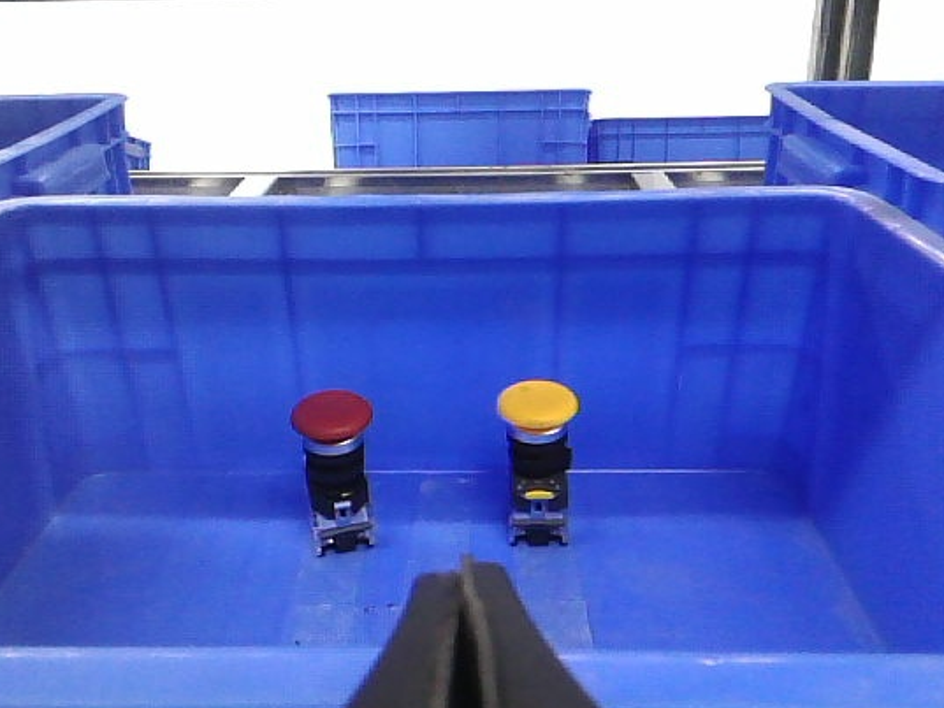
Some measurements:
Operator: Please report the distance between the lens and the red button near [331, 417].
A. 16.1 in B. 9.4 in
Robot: A
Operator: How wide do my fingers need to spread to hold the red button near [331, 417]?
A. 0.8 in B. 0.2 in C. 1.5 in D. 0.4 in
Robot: C
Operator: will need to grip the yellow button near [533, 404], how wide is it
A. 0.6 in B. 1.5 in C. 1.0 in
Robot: B
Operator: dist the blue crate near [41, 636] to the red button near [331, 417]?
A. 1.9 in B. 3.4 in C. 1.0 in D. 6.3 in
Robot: D
